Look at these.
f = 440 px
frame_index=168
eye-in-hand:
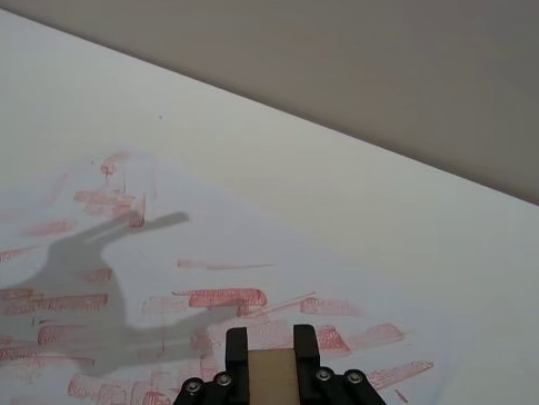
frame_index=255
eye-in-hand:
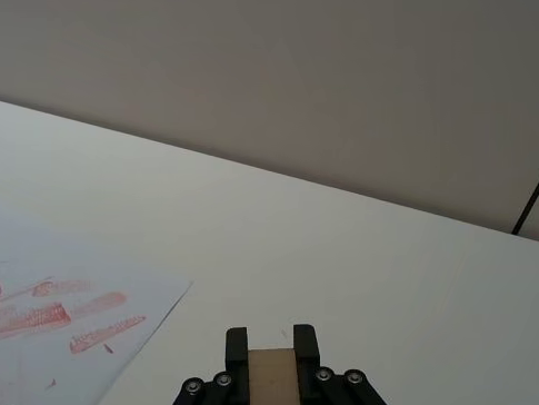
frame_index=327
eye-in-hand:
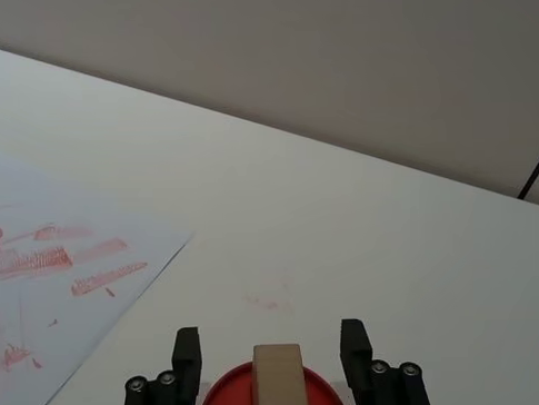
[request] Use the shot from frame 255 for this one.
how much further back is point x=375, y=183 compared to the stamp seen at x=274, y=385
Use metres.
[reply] About 0.246 m further away.
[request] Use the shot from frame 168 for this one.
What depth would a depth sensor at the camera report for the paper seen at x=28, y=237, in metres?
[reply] Close to 0.258 m.
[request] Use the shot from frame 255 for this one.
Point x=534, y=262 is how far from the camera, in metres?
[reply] Roughly 0.321 m from the viewpoint.
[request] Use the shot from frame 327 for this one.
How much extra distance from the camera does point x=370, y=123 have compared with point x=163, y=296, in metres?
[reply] Around 0.148 m, I think.
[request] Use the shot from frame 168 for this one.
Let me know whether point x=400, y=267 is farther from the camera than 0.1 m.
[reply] Yes.
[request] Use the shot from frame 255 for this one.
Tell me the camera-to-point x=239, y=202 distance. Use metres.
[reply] 0.345 m from the camera.
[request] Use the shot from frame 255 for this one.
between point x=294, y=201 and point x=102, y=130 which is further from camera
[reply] The farther one is point x=102, y=130.
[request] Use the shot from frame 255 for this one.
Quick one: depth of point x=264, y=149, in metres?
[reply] I'd say 0.404 m.
